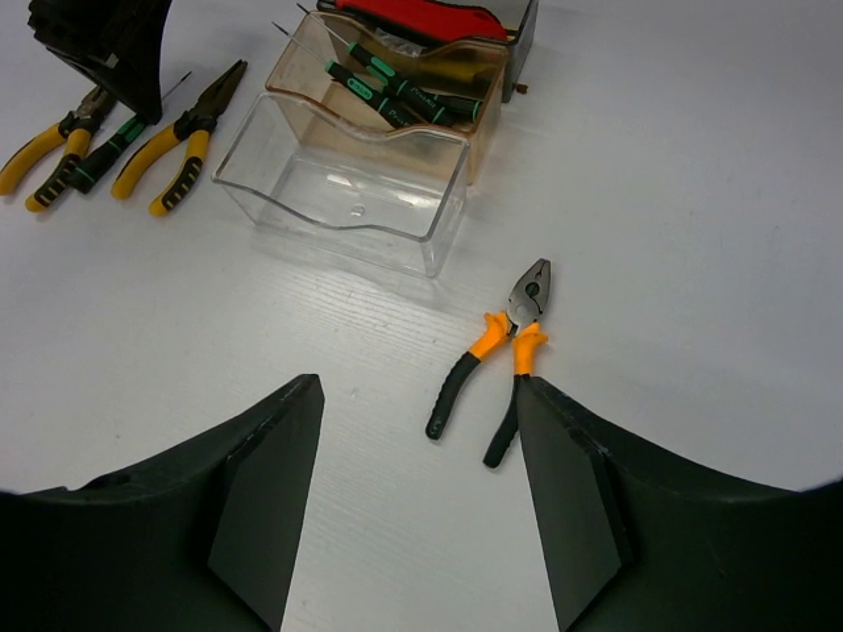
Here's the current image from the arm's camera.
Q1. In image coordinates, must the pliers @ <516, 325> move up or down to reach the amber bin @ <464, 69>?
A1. up

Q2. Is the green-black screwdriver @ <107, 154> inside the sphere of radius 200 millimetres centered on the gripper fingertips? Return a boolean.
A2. false

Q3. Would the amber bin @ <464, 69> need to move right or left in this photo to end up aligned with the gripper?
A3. left

